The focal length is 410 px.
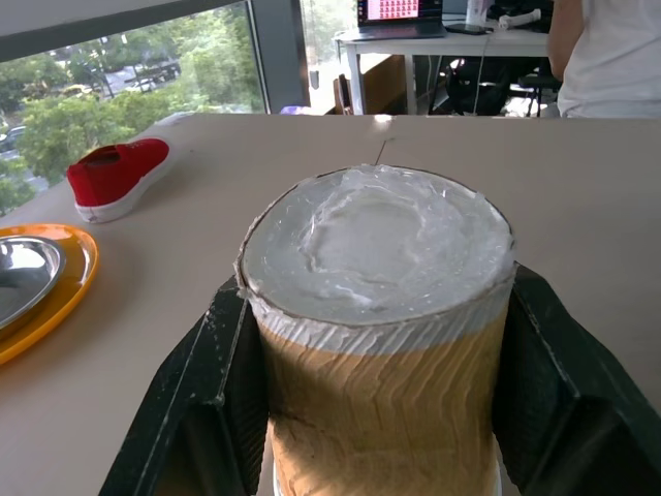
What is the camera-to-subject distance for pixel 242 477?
2.54 inches

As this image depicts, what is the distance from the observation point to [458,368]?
6.2cm

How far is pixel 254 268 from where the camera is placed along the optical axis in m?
0.073

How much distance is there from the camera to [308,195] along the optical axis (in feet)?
0.300

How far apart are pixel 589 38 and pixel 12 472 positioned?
3.916ft

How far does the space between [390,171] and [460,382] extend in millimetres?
50

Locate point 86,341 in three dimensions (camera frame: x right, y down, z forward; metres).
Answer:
(-0.181, 0.067, 0.293)

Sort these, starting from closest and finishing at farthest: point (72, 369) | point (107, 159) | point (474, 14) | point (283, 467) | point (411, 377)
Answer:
point (411, 377) < point (283, 467) < point (72, 369) < point (107, 159) < point (474, 14)

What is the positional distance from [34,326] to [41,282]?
1.75 inches

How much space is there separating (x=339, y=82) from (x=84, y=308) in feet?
4.399

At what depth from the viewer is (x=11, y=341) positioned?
0.949 feet

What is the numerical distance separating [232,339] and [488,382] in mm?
44

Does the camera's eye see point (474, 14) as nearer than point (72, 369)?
No

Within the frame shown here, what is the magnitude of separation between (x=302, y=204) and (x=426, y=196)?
0.027 metres

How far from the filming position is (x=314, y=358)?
62mm

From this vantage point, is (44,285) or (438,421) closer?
(438,421)

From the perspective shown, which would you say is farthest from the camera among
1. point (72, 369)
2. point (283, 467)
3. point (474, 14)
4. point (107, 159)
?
point (474, 14)

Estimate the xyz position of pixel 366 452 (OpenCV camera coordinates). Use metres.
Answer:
(0.006, 0.034, 0.068)

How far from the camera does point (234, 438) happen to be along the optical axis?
0.198 feet

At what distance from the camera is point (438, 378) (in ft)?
0.201

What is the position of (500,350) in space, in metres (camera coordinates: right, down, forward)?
(0.030, 0.018, 0.070)

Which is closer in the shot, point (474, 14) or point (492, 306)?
point (492, 306)

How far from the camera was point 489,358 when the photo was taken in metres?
0.066
